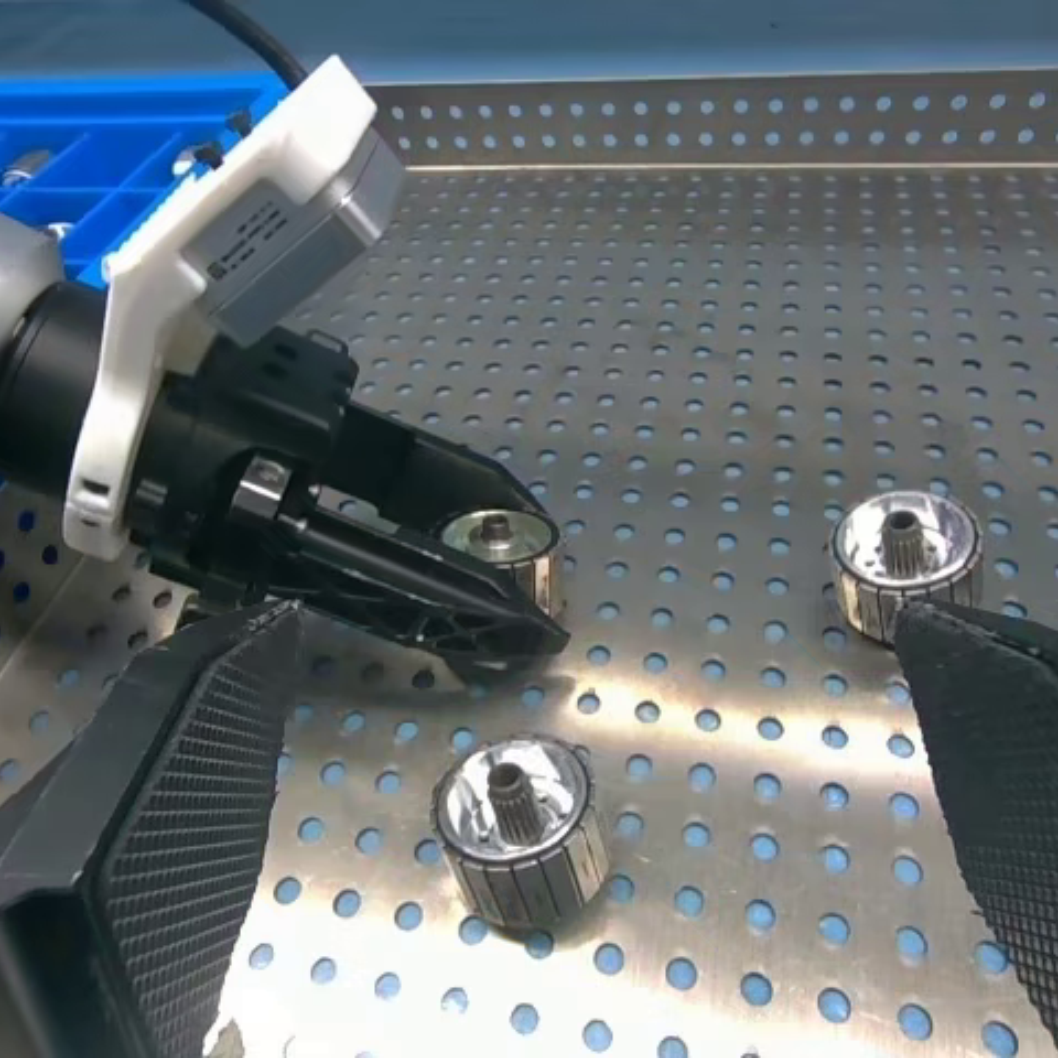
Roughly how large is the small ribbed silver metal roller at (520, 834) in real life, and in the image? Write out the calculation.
True span ≈ 4.3 cm
Opposite edges: (496, 744), (546, 927)
Span in pixels = √((546 − 496)² + (927 − 744)²) = 190 px
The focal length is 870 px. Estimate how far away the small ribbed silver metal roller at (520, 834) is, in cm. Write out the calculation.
Depth = focal length × true span ÷ span in pixels = 870 × 4.3 ÷ 190 = 19.7 cm
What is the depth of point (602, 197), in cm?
45.6
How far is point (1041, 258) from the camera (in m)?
0.37
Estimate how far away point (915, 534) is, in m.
0.23
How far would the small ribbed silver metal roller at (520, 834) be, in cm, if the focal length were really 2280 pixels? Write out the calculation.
Depth = focal length × true span ÷ span in pixels = 2280 × 4.3 ÷ 190 = 51.6 cm
